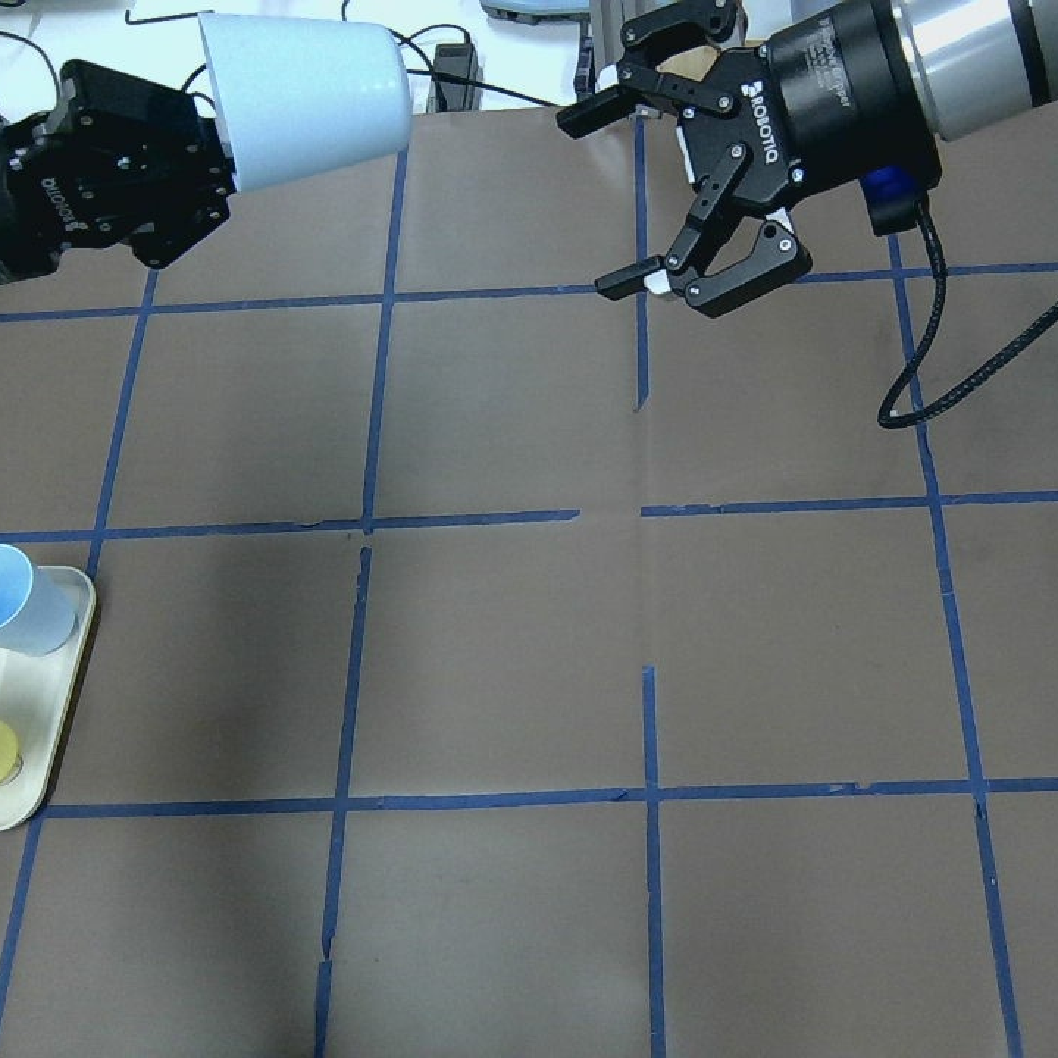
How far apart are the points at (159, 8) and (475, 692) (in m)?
1.030
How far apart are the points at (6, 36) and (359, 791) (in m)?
1.136
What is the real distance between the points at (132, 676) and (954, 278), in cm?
81.8
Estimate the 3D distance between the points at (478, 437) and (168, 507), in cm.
28.1
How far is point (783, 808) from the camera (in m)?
0.775
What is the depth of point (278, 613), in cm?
86.7
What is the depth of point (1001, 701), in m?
0.801
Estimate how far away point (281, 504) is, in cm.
90.7
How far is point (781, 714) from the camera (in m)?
0.805
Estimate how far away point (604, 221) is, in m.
1.018
